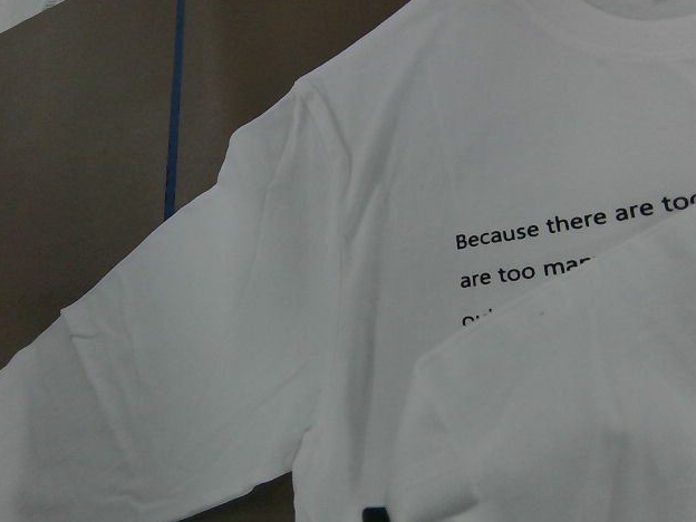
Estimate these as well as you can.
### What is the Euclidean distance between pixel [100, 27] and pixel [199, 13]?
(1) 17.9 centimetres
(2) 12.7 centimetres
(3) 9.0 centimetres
(2)

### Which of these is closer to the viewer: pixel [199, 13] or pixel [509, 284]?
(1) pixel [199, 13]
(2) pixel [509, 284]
(2)

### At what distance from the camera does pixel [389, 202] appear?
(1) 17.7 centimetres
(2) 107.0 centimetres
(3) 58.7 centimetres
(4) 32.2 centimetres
(4)

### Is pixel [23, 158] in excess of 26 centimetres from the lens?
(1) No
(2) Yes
(2)

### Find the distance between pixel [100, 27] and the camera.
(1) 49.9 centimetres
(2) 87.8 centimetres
(1)

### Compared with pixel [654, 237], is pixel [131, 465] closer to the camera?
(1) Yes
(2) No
(2)

